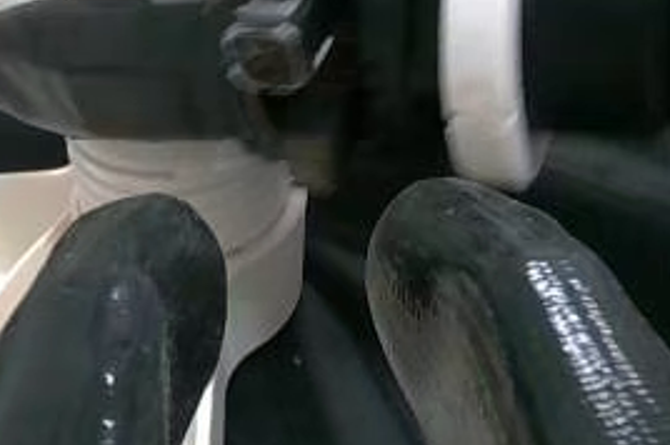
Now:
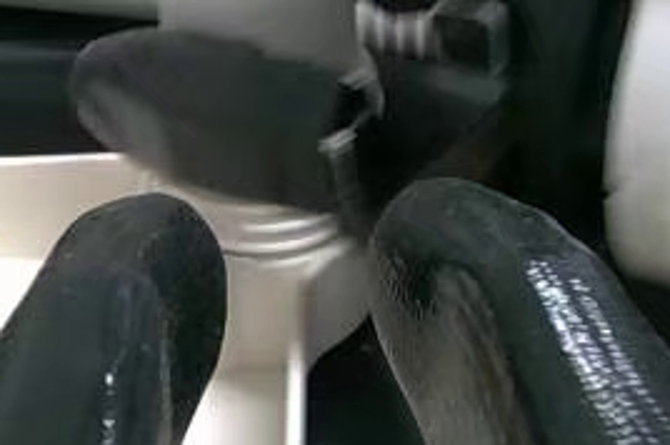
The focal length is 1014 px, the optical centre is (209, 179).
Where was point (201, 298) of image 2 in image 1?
on the gripper
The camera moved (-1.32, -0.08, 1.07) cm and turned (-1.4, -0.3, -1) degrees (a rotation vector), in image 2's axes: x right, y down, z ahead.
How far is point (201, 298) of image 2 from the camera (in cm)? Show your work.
Match in image 1: it moves with the camera, so can't triangulate
Depth by eye ≈ 9.2 cm
